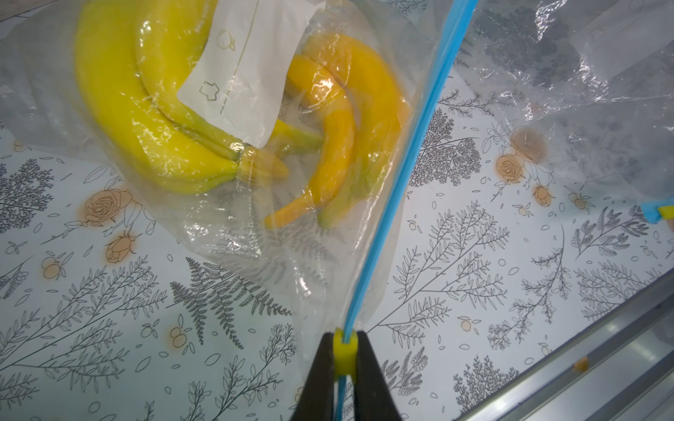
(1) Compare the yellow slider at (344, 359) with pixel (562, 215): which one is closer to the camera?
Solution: yellow slider at (344, 359)
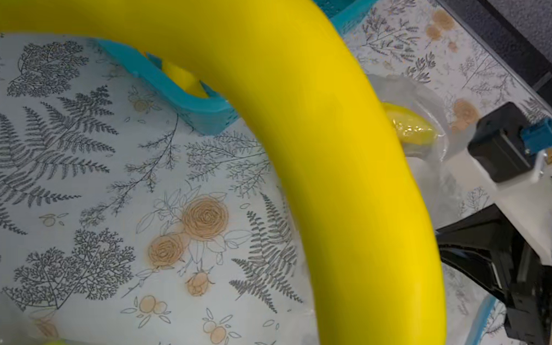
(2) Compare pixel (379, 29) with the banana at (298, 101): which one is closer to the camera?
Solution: banana at (298, 101)
